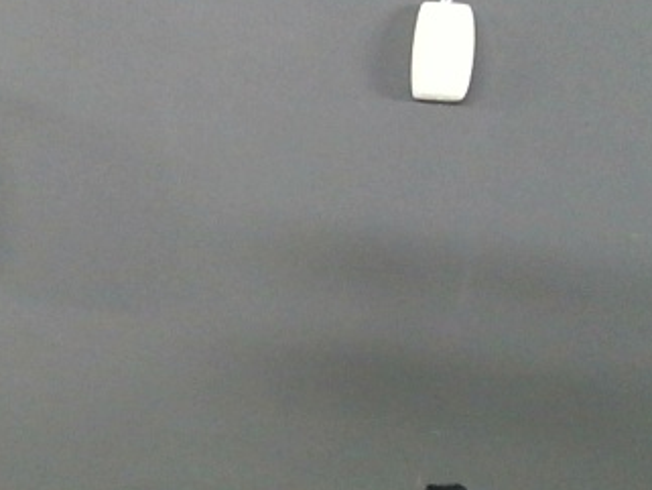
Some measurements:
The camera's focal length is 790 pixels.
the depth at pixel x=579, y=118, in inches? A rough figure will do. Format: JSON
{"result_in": 22}
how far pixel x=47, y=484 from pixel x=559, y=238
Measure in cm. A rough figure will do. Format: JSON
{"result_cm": 45}
